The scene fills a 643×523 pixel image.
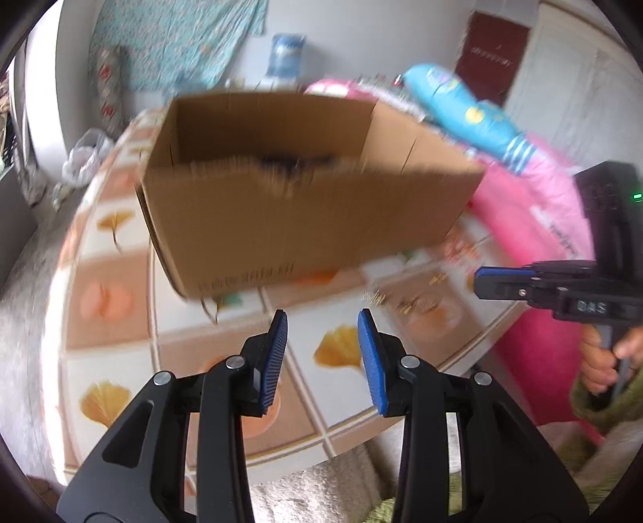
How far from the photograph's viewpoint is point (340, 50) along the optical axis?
1.606 m

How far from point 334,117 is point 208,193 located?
0.289 m

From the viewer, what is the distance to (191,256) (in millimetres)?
139

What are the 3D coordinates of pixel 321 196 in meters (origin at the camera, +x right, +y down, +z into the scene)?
(-0.001, -0.036, 0.146)

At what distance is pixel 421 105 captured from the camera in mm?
604

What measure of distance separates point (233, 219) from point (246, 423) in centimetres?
12.9

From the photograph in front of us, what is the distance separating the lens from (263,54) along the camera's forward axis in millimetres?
1427

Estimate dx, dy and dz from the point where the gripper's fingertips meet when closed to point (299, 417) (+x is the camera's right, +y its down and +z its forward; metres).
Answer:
(-0.015, 0.072, 0.006)

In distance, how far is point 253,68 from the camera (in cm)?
149.5

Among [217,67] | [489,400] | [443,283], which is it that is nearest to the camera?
[489,400]

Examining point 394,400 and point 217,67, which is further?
point 217,67

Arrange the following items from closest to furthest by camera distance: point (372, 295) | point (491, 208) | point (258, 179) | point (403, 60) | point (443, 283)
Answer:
point (258, 179) < point (372, 295) < point (443, 283) < point (491, 208) < point (403, 60)

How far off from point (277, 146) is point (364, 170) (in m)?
0.233

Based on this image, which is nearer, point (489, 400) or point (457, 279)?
point (489, 400)

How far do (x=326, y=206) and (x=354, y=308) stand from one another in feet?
0.311

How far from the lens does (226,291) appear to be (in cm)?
18.0

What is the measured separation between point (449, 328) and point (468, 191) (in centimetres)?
14.2

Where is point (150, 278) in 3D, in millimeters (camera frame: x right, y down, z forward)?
(-152, 20, 178)

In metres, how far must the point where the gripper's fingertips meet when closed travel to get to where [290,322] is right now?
0.063

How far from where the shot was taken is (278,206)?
0.455 feet

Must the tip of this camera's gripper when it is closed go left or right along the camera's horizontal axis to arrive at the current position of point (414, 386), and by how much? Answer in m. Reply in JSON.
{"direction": "right", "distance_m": 0.029}

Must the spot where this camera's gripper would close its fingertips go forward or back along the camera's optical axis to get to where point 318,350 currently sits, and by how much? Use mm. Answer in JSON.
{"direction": "forward", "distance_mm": 44}

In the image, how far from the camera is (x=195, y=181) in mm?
103

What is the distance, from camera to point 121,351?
0.129m

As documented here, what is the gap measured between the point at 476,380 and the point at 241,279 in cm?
16.2

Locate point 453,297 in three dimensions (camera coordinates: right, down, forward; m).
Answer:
(0.141, 0.045, 0.236)
